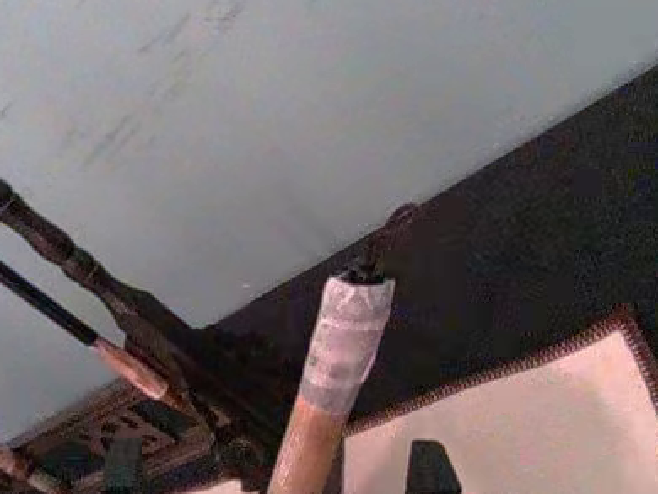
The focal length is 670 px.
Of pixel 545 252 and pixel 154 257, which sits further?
pixel 154 257

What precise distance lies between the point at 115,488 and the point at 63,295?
41.3 centimetres

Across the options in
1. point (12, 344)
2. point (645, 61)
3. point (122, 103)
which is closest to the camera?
point (645, 61)

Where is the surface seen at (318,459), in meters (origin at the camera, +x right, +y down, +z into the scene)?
(-0.003, 0.051, 0.160)

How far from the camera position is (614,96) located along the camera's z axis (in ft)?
1.22

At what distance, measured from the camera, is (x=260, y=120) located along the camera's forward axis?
404mm

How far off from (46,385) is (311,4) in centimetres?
44.3

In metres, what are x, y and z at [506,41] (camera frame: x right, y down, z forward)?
(0.093, -0.109, 0.365)

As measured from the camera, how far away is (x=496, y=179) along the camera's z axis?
39.2cm

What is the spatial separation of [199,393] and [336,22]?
0.694 ft

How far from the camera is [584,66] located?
0.37 meters

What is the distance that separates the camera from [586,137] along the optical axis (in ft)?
1.20

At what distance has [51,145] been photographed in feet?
1.39

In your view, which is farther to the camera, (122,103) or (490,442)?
(122,103)

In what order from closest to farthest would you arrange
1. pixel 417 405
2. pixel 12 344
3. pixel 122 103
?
pixel 417 405
pixel 122 103
pixel 12 344

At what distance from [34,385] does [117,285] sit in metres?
0.42

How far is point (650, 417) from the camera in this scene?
241 mm

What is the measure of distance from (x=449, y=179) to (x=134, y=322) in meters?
0.23

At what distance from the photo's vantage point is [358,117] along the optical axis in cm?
39.9

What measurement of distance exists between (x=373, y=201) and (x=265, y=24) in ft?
0.44

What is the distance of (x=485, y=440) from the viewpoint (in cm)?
27.9

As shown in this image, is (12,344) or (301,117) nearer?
(301,117)

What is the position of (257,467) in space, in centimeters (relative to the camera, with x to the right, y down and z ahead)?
(-3.0, 9.3, 27.8)
